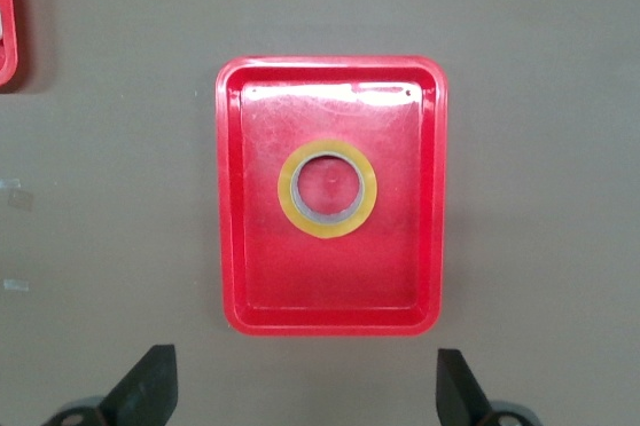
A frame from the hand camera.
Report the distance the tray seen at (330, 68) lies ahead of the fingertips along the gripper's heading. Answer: About 361mm, forward only.
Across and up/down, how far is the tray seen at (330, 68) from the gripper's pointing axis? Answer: It's 4mm right and 166mm up.
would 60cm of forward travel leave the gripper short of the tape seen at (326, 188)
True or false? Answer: False
